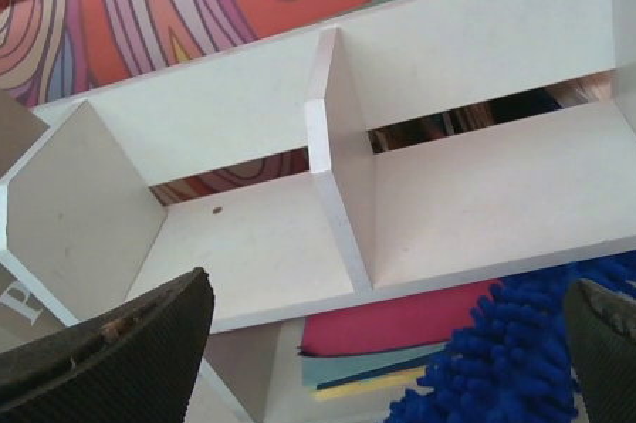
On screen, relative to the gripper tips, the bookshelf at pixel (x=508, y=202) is higher.
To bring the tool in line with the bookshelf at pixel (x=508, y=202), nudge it right.
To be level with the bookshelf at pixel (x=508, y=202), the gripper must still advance 16.0 cm.
